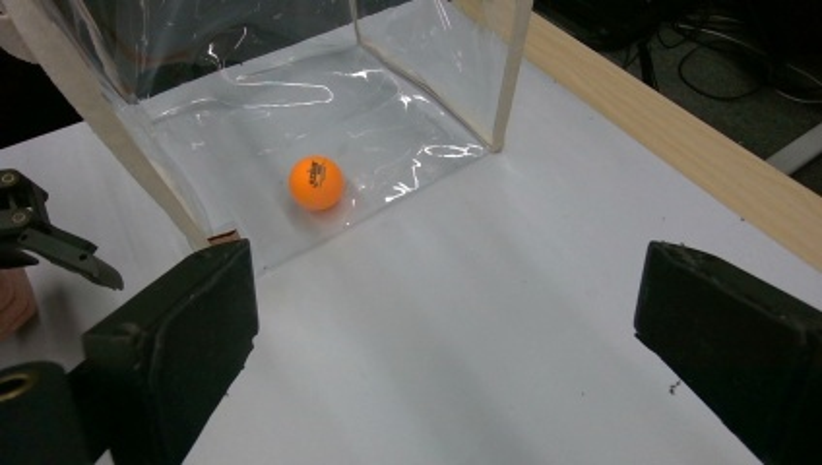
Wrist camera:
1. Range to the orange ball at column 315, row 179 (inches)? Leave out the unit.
11.7
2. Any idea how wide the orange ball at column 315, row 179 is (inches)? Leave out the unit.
1.5
